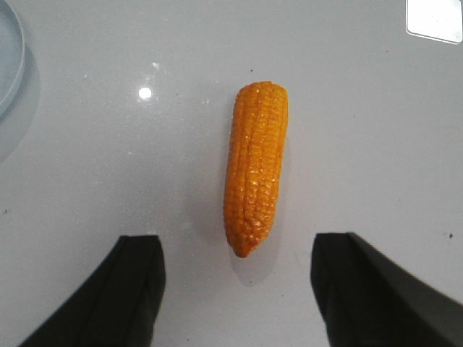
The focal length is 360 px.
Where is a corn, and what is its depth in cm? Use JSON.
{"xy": [259, 126], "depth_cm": 26.0}
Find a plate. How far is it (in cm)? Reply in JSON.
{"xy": [11, 37], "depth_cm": 32.1}
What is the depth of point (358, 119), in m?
0.32
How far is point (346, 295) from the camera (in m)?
0.09
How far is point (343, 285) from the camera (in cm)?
9.0
